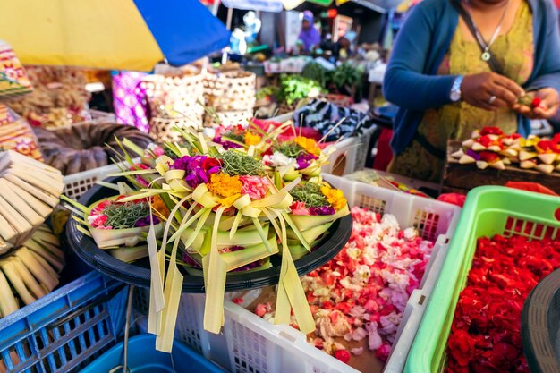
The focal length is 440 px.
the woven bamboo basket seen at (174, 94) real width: 20.5 centimetres
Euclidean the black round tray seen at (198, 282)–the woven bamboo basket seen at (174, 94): 114.0 centimetres
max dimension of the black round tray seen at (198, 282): 35.3 centimetres
